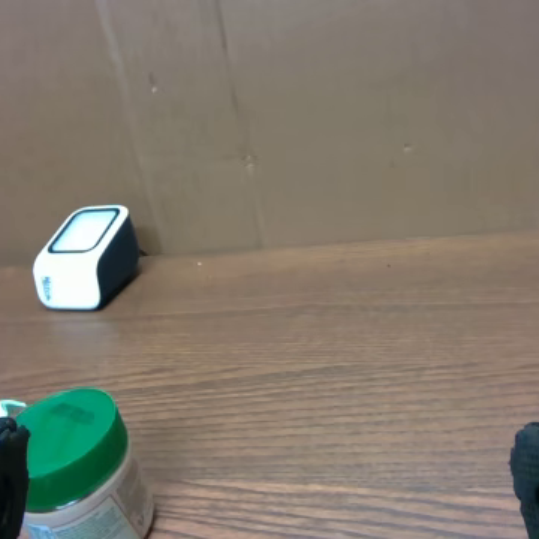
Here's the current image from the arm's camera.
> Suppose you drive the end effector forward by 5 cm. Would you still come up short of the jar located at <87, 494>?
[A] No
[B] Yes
B
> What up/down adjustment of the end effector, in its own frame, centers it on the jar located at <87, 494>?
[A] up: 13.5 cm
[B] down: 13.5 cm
B
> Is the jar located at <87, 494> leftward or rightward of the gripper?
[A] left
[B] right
A
